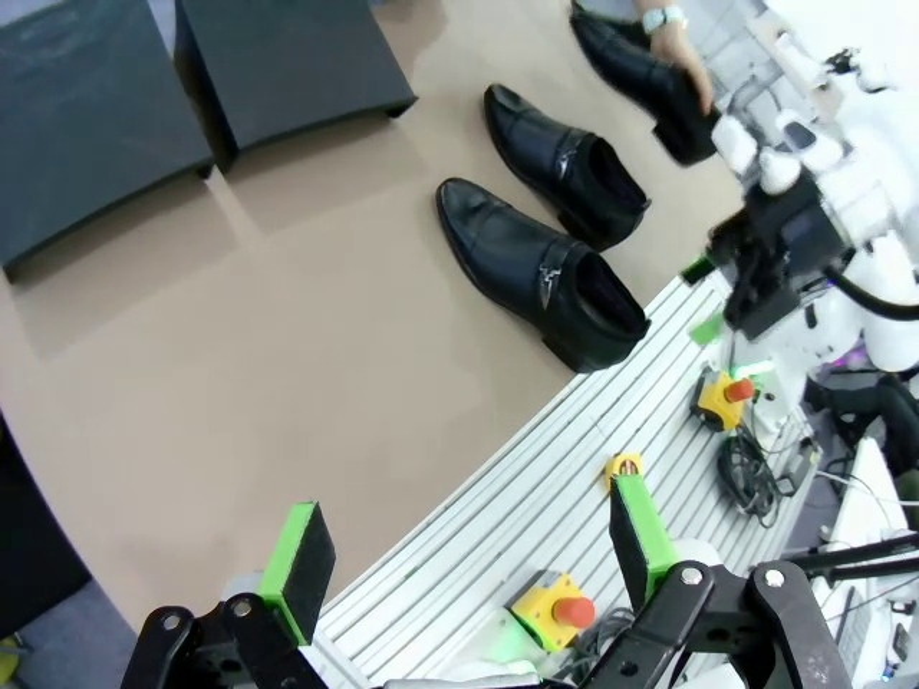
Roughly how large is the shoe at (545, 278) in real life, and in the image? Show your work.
Actual span ≈ 27.1 cm
Opposite edges: (439, 188), (630, 350)
Span in pixels = sqrt((630 - 439)^2 + (350 - 188)^2) = 250 px
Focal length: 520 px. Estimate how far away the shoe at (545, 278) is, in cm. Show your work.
Distance from the camera = focal length * actual span / span in pixels = 520 * 27.1 / 250 = 56.4 cm
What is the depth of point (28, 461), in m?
0.309
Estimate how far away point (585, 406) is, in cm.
75.2
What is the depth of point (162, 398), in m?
0.381
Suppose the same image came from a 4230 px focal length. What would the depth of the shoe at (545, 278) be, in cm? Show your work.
Distance from the camera = focal length * actual span / span in pixels = 4230 * 27.1 / 250 = 458.5 cm
